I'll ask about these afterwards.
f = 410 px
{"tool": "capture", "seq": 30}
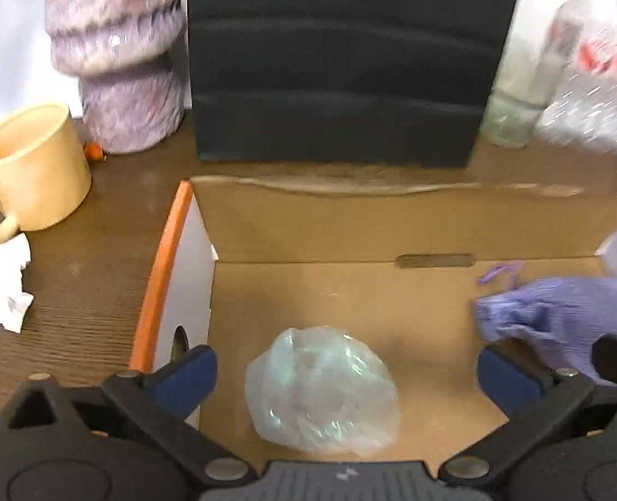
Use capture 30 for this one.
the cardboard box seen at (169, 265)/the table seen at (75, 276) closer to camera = The cardboard box.
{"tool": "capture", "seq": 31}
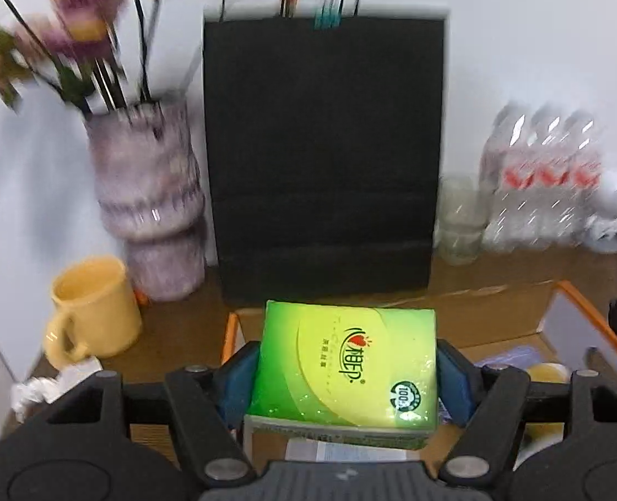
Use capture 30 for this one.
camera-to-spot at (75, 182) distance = 30.6cm.
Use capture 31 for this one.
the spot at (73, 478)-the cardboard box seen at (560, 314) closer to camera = The spot at (73, 478).
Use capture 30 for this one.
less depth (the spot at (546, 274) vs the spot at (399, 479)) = The spot at (399, 479).
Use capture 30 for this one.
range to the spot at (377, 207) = 24.5cm.
